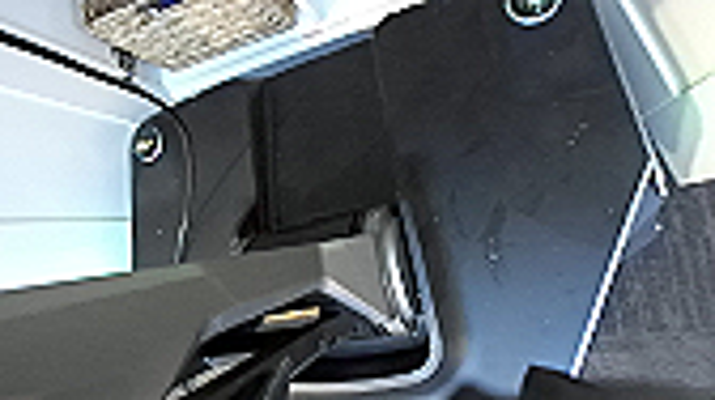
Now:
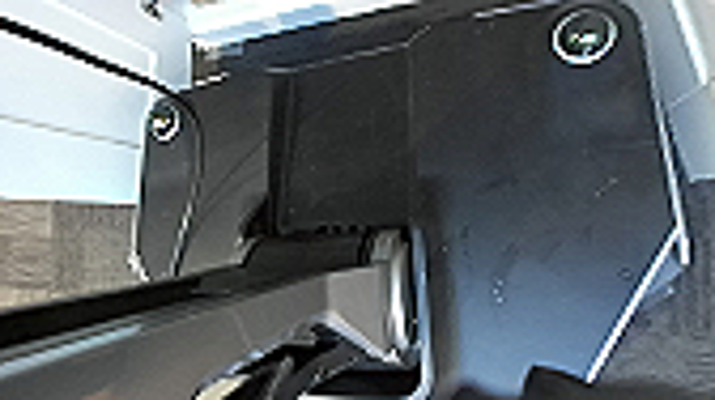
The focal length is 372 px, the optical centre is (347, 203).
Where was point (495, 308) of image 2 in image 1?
[491, 266]
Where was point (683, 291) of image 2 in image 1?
[677, 236]
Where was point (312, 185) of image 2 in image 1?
[299, 181]
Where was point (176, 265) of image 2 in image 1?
hidden
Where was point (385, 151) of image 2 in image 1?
[364, 137]
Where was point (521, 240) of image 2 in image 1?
[506, 197]
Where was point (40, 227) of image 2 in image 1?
hidden
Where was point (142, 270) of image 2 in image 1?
hidden
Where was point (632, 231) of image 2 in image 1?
[609, 171]
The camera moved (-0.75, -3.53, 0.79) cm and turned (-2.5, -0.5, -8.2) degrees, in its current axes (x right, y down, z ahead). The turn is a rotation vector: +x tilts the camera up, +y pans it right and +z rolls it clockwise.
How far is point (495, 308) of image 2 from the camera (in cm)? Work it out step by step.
Match in image 1: (491, 266)
Lens distortion: small
With the camera's turn undone = (491, 266) rotated by (2.5, 0.5, 8.2) degrees = (484, 270)
Parallax in y = 270 − 308 = -38 px
Pixels from centre = 270 − 203 = 67 px
Depth = (focal length × move down − pixels from centre × move ahead) ÷ parallax = (372 × (-3.53) − 67 × 0.79) ÷ (-38) = (-1313.16 − 52.93) ÷ (-38) = -1366.09 ÷ (-38) = 35.9 cm
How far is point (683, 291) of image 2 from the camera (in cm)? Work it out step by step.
Match in image 1: (677, 236)
Lens distortion: small
With the camera's turn undone = (677, 236) rotated by (2.5, 0.5, 8.2) degrees = (674, 267)
Parallax in y = 267 − 291 = -24 px
Pixels from centre = 267 − 203 = 64 px
Depth = (focal length × move down − pixels from centre × move ahead) ÷ parallax = (372 × (-3.53) − 64 × 0.79) ÷ (-24) = (-1313.16 − 50.56) ÷ (-24) = -1363.72 ÷ (-24) = 56.8 cm
